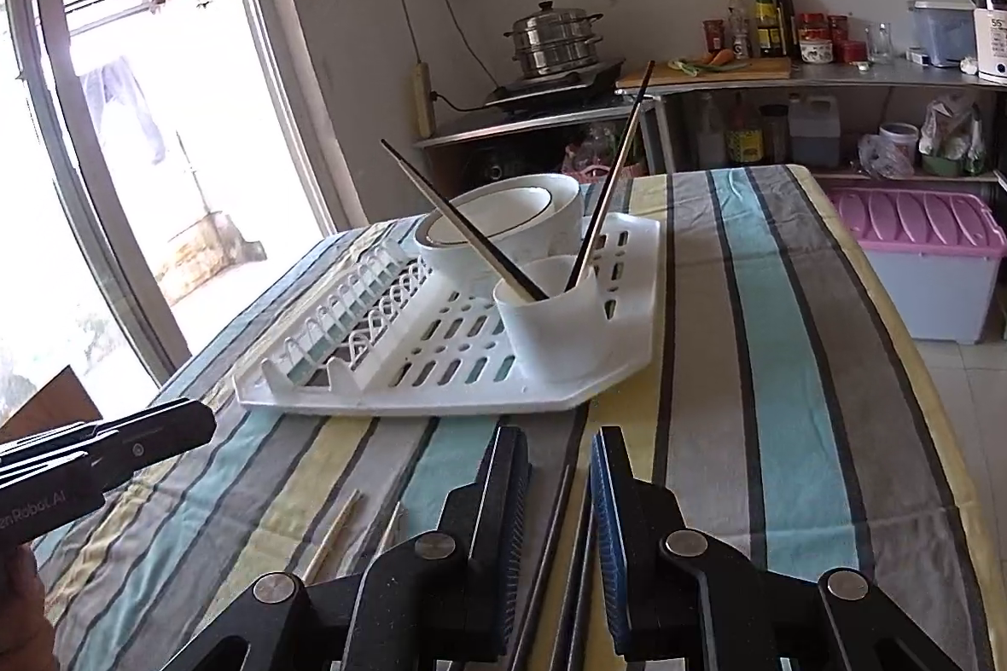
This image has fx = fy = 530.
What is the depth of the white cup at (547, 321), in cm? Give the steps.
True size ~ 6.2 cm
Edge pixels: (508, 334), (601, 306)
Size in the image = sqrt((601 - 508)**2 + (334 - 306)**2) = 97 px
Depth = focal length * true size / size in the image = 530 * 6.2 / 97 = 33.9 cm
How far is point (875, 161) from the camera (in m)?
1.269
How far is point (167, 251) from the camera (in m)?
2.995
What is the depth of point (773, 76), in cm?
104.1
